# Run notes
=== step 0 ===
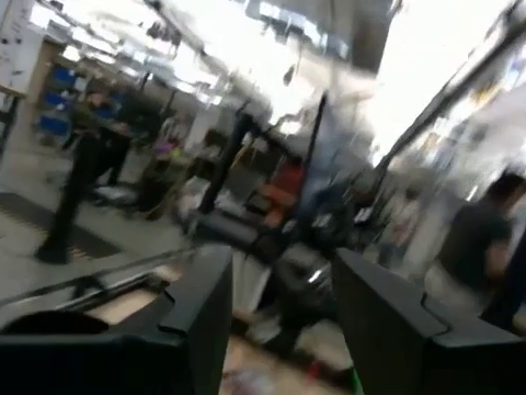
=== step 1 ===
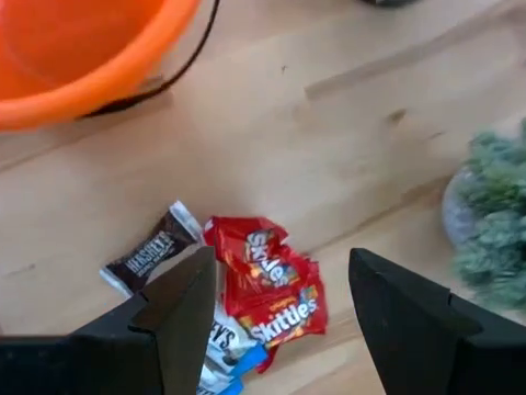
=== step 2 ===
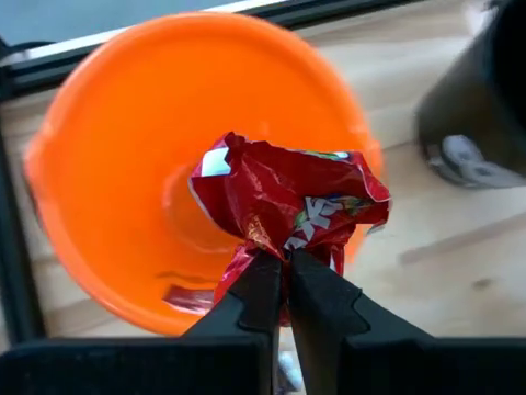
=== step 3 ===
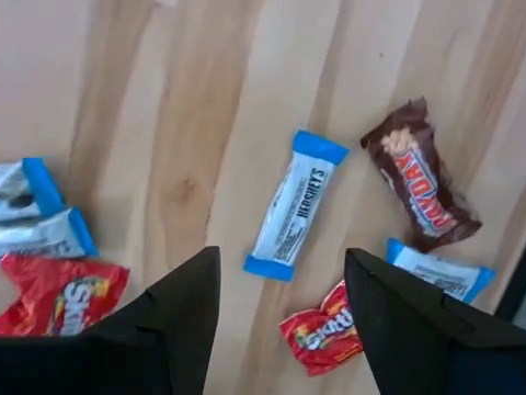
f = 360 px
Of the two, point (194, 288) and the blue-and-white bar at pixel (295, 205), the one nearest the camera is point (194, 288).
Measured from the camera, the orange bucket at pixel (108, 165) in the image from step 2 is 21cm away.
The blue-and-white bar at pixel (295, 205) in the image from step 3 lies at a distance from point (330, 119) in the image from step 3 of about 6cm.
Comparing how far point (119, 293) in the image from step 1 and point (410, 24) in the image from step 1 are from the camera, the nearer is point (119, 293) in the image from step 1.
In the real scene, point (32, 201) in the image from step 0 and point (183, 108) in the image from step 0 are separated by 207cm, point to point.
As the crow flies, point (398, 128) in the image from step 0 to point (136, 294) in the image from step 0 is 407cm.
